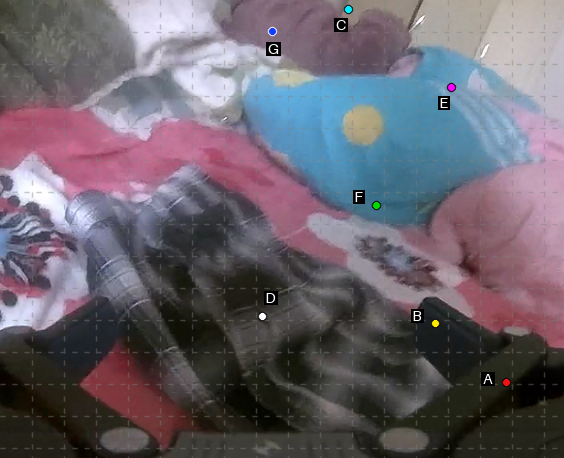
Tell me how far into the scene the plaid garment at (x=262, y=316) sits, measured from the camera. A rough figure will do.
Approximately 26 cm.
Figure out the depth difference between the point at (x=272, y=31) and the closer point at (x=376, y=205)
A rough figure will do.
Approximately 28 cm.
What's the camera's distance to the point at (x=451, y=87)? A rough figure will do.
Approximately 66 cm.
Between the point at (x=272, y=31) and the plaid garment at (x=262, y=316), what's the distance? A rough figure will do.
Approximately 84 cm.
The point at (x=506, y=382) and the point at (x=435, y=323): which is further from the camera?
The point at (x=435, y=323).
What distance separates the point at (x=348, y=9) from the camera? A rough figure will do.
Approximately 219 cm.
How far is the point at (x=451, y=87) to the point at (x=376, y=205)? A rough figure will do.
Approximately 22 cm.
